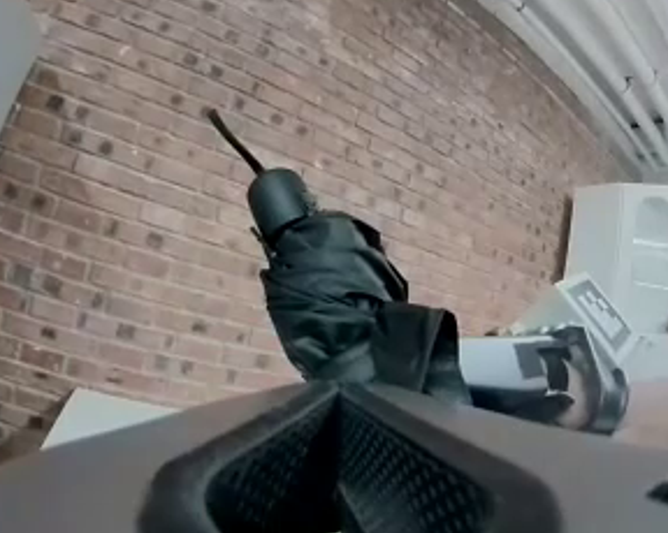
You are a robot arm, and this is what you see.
<question>If I'm looking through this camera, how far away is pixel [641, 279]?</question>
<answer>Pixel [641, 279] appears at a camera distance of 151.6 centimetres.</answer>
<question>I'd like the distance from the camera to pixel [425, 188].</question>
<answer>From where the picture was taken, pixel [425, 188] is about 118.5 centimetres away.</answer>
<question>I'm trying to tell which is farther from the camera, pixel [393, 123] or pixel [172, 89].</question>
<answer>Depth comparison of pixel [393, 123] and pixel [172, 89]: the farther is pixel [393, 123].</answer>
<question>For this image, determine the depth of pixel [553, 186].</question>
<answer>Pixel [553, 186] is at a depth of 158.9 centimetres.</answer>
<question>Estimate the distance between the camera and pixel [632, 63].</question>
<answer>From the lens, pixel [632, 63] is about 136.2 centimetres away.</answer>
